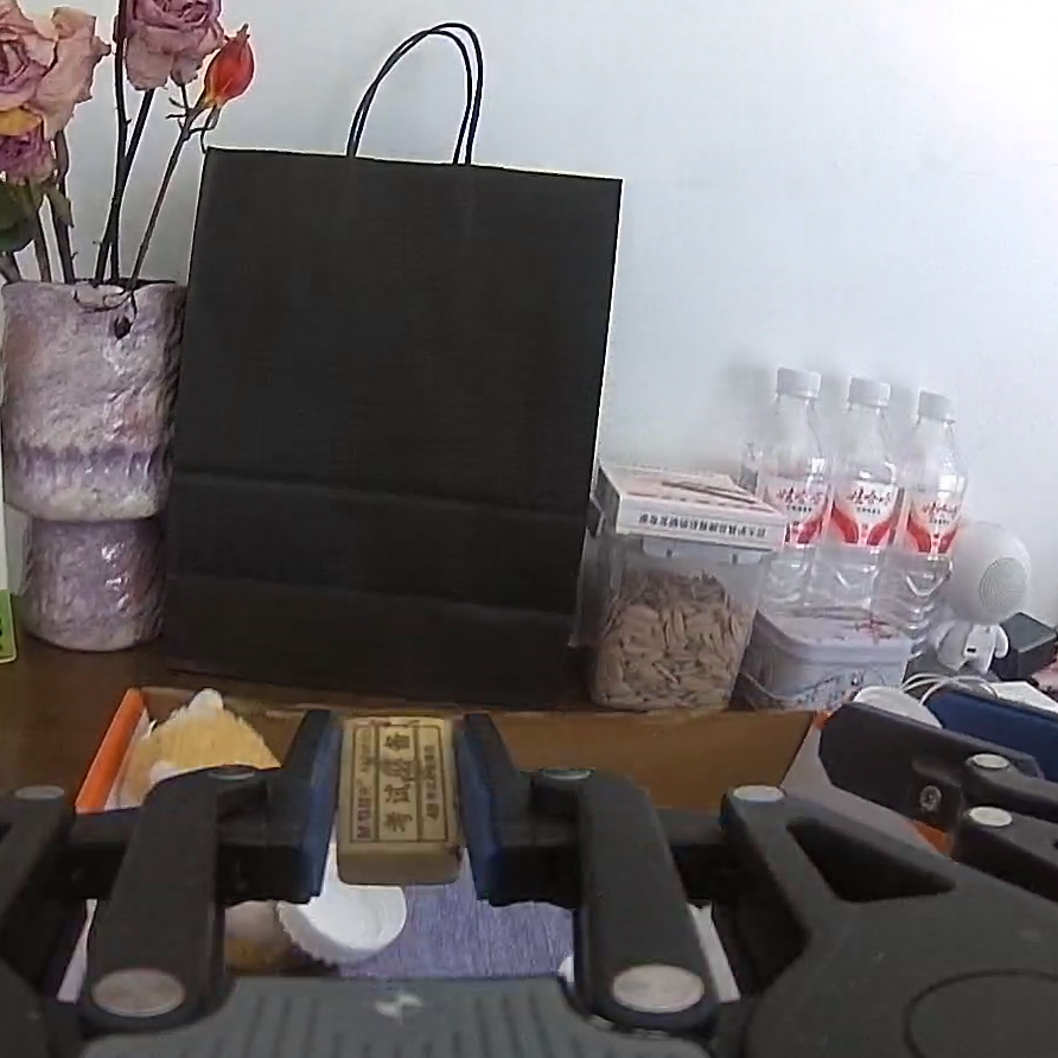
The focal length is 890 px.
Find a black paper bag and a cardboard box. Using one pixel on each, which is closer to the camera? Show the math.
Black paper bag: at (393, 434), depth ~ 52.5 cm
Cardboard box: at (643, 743), depth ~ 39.3 cm
Compare the depths: 39.3 < 52.5
Closer: cardboard box
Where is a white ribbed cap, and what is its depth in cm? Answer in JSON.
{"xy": [354, 923], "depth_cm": 25.6}
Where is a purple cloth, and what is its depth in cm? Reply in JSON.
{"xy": [476, 932], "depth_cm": 29.0}
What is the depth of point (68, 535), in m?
0.55
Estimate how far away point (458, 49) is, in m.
0.56
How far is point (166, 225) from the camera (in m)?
0.58
